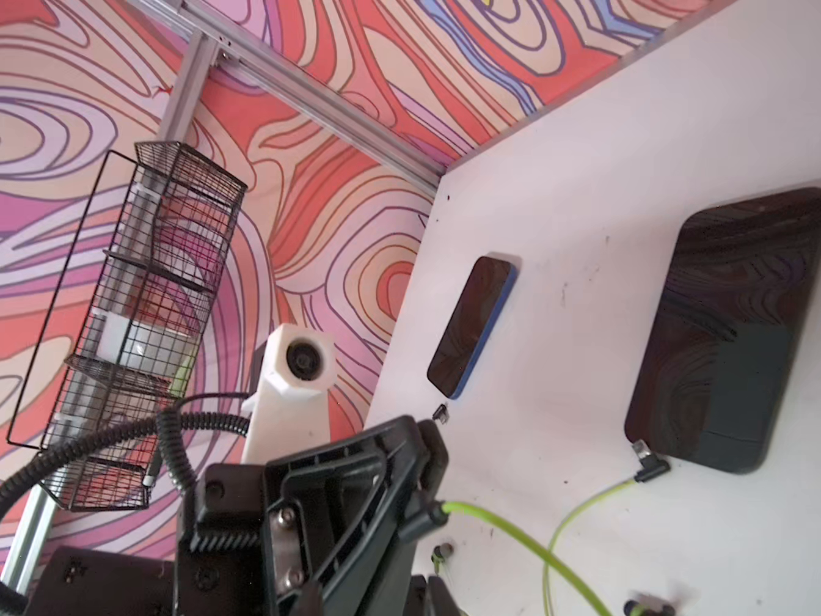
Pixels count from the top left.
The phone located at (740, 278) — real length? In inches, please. 5.9 in
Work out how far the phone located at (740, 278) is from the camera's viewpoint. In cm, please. 24.0 cm
